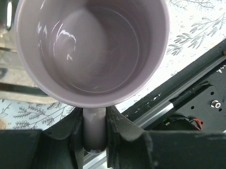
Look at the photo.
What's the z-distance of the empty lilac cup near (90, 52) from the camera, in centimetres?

13.4 centimetres

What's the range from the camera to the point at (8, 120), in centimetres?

21.2 centimetres

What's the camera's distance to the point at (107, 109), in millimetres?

111 millimetres

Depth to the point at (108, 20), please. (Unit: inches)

5.2 inches

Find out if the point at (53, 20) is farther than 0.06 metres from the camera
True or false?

true

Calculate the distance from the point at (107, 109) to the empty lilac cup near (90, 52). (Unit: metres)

0.054 metres

